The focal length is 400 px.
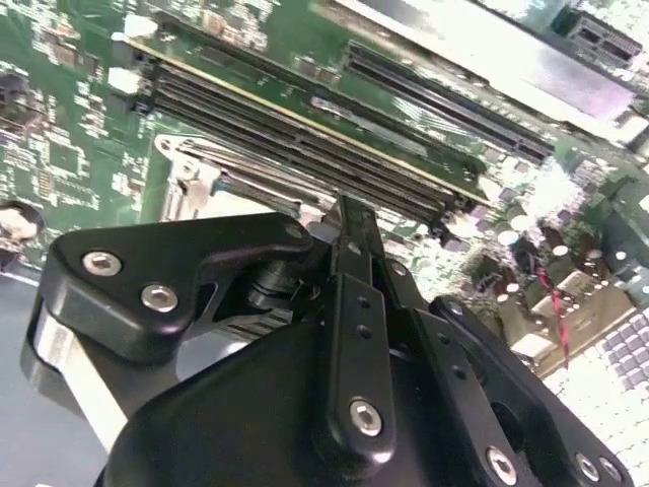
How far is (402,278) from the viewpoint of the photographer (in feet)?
0.407

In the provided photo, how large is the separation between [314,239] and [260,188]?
75mm

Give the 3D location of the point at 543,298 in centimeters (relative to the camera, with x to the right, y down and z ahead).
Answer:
(11.0, 2.9, 20.0)

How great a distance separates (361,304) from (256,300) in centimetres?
3.0

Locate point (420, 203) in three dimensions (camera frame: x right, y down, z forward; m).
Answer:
(0.046, -0.018, 0.188)

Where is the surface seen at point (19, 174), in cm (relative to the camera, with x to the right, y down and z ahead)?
(-15.3, -3.4, 20.0)

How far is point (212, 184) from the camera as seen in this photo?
185mm

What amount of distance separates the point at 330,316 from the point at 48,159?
182mm

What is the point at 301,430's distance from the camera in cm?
6.4

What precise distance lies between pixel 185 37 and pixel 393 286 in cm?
11.5

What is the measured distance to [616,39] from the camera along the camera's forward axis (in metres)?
0.135

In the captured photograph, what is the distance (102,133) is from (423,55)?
15.6 centimetres

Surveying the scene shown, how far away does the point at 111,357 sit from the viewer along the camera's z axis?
0.068 meters

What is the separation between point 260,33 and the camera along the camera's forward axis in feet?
0.495

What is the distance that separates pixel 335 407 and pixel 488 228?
0.159 metres

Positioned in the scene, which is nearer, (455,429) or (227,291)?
(455,429)

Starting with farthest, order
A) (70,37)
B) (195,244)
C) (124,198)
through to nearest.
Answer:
(124,198) > (70,37) > (195,244)

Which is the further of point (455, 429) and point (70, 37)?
point (70, 37)

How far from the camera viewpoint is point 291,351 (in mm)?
79

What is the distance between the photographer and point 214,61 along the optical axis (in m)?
0.138

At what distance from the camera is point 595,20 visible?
0.433ft

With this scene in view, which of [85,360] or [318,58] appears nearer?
[85,360]

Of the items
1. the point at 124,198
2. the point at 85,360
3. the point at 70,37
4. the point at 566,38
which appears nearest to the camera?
the point at 85,360
